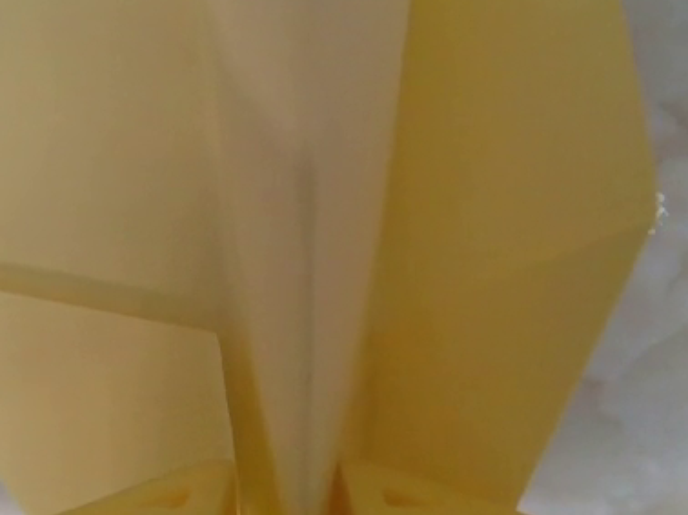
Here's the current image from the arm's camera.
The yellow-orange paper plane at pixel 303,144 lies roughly 4.8cm from the fingertips.
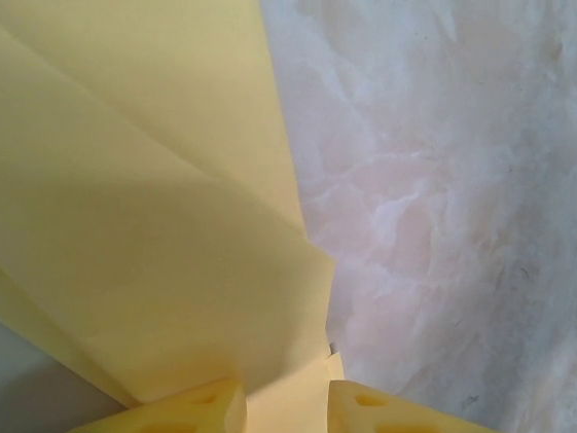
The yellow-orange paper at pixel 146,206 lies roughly 5.4cm from the fingertips.
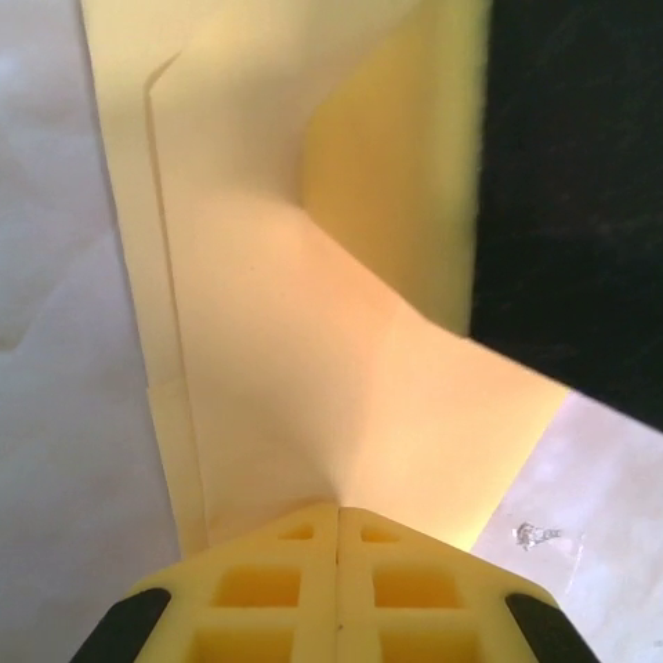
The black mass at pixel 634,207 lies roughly 7.3cm from the fingertips.
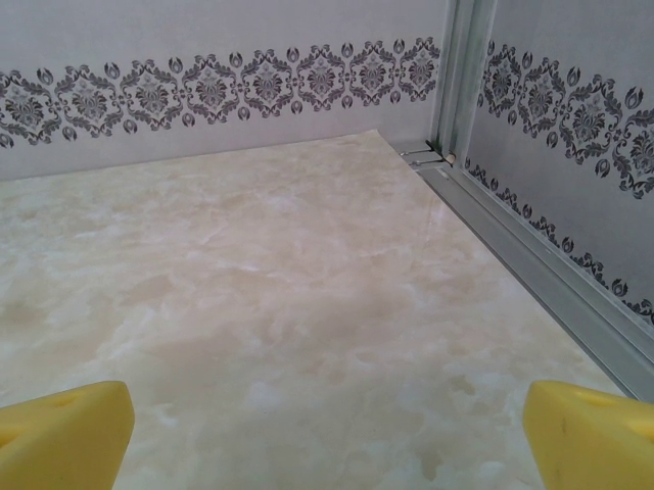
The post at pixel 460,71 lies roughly 41.2cm from the fingertips.
